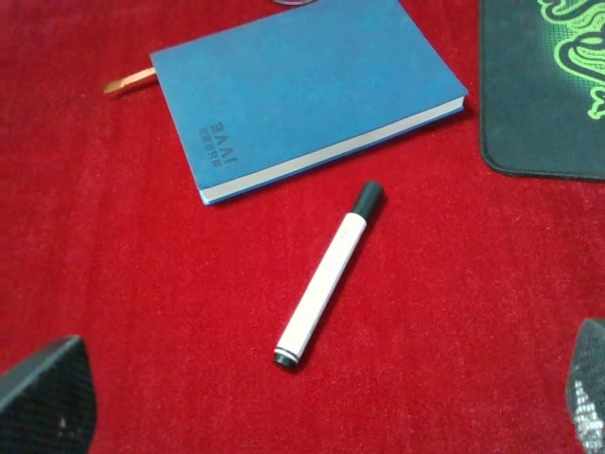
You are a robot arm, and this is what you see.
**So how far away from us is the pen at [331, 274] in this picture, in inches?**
15.3 in or so.

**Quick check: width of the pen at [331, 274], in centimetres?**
roughly 1.7 cm

